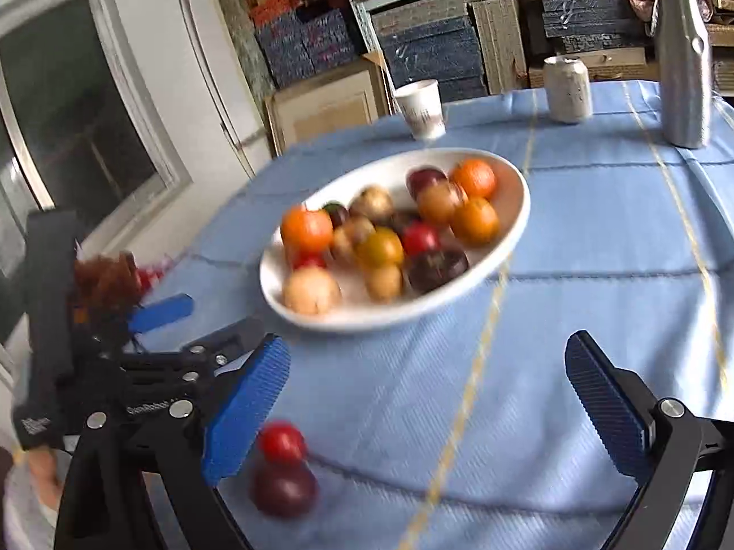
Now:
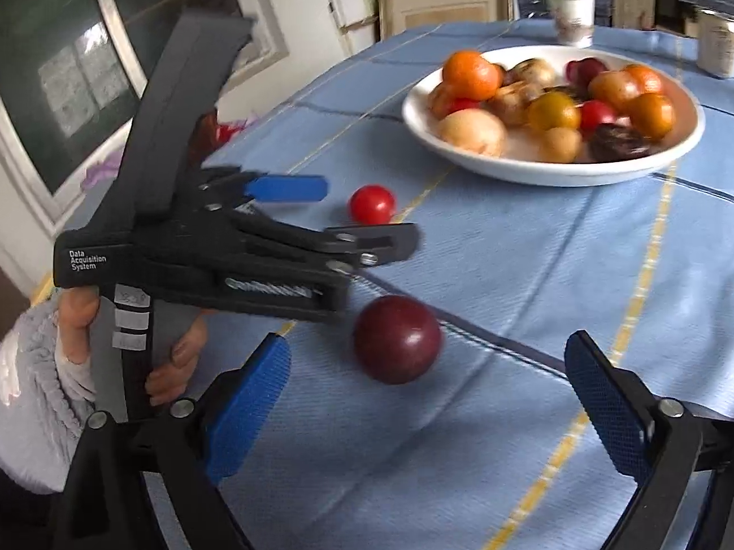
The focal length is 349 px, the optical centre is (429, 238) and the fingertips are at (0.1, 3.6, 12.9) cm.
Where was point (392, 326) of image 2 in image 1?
[275, 481]
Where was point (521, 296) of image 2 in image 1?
[361, 431]
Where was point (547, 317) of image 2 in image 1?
[383, 446]
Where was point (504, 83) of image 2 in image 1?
[338, 224]
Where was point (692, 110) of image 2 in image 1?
[521, 195]
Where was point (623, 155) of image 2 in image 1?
[438, 281]
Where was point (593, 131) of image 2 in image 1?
[412, 262]
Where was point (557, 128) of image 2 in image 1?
[377, 270]
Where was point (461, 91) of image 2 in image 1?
[299, 247]
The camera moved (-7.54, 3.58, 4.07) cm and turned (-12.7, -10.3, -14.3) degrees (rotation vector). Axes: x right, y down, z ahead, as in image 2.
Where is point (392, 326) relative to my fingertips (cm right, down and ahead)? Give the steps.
Match in image 1: (275, 481)
Lens distortion: too large to triangulate
Estimated depth ≈ 13.5 cm
Right of the camera = (x - centre x) × depth / focal length = (392 - 429) × 13.5 / 349 = -1.4 cm
Down from the camera = (y - centre y) × depth / focal length = (326 - 238) × 13.5 / 349 = 3.4 cm
From the fingertips = (right, down, depth) - fingertips = (-1.4, 3.4, 13.5) - (0.1, 3.6, 12.9) = (-1.5, -0.2, 0.6) cm
Between the fingers? maybe
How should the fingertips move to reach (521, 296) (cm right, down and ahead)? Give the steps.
Match in image 1: (361, 431)
Lens distortion: too large to triangulate
Estimated depth ≈ 17.2 cm
Right of the camera ≈ 4.7 cm
Down from the camera ≈ 3.0 cm
From the fingertips = (right, down, depth) - fingertips = (4.7, 3.0, 17.2) - (0.1, 3.6, 12.9) = (4.6, -0.6, 4.3) cm
Between the fingers? no
